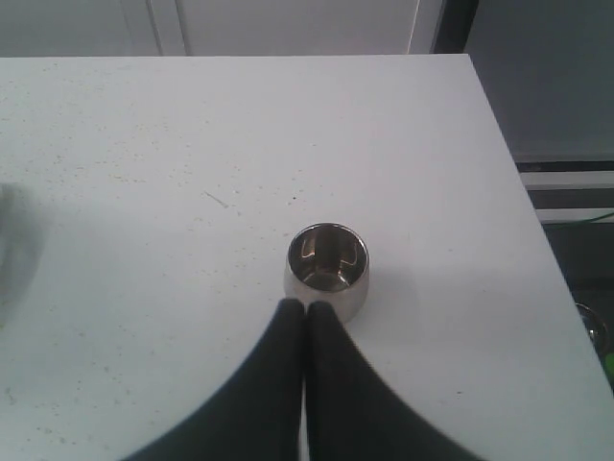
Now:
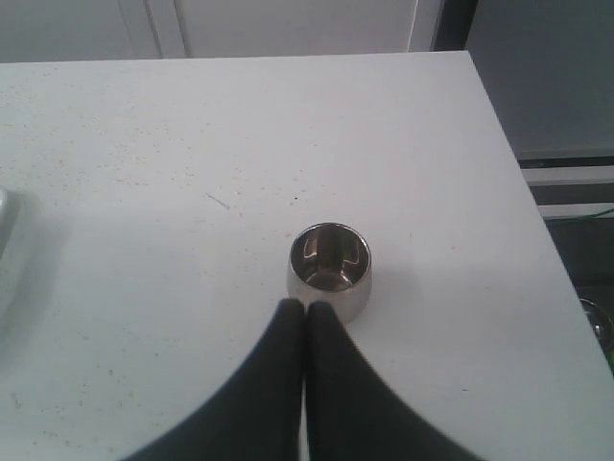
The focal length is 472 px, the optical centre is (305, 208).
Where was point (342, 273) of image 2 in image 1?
[340, 273]
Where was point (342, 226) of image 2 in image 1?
[340, 226]
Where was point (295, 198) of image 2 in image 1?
[294, 198]
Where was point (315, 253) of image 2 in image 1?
[312, 253]
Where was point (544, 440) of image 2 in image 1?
[539, 443]
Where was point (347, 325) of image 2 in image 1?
[346, 324]
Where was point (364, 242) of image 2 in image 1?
[362, 243]
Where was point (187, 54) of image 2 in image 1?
[187, 51]
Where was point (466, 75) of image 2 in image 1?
[466, 78]
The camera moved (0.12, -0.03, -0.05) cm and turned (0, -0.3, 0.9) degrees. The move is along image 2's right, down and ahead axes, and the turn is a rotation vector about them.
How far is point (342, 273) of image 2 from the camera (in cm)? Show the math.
Match in image 1: (340, 273)
Lens distortion: small
Without the rotation = (340, 273) rotated by (0, 0.3, -0.9) degrees = (344, 272)
Parallax in x = 344 − 342 = 2 px, too small to triangulate
Depth by eye ≈ 43.7 cm
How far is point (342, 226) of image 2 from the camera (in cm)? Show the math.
Match in image 1: (340, 226)
Lens distortion: small
Without the rotation = (340, 226) rotated by (0, 0.3, -0.9) degrees = (343, 225)
Parallax in x = 343 − 342 = 1 px, too small to triangulate
Depth by eye ≈ 40.1 cm
